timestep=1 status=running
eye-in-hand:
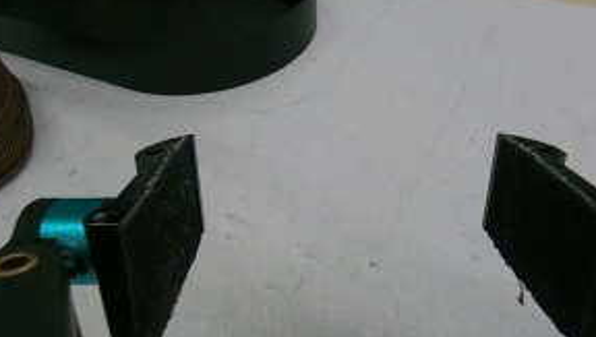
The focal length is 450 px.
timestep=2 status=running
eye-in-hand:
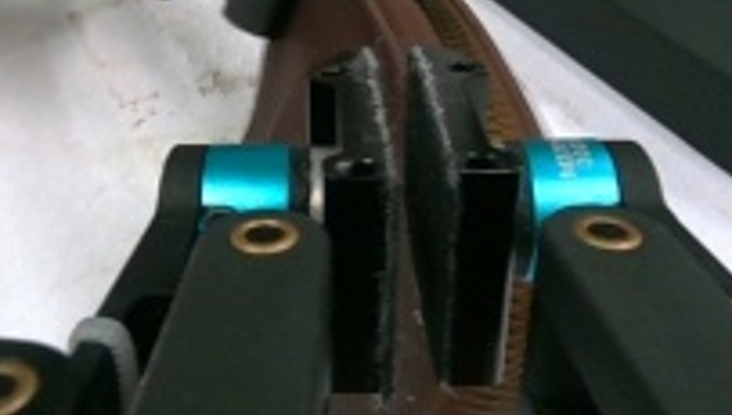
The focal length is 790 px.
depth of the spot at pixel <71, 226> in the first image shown Roughly 8.0 centimetres.
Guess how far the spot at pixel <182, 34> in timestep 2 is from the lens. Roughly 28.4 centimetres.
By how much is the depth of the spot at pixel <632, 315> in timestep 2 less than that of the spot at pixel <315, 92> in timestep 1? 18.4 centimetres.
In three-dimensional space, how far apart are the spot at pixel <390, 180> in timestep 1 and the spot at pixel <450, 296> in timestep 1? Roughly 6.0 centimetres.
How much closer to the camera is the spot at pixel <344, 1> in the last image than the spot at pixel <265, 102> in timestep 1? 8.9 centimetres.
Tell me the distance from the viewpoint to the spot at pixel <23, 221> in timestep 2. Roughly 22.4 centimetres.
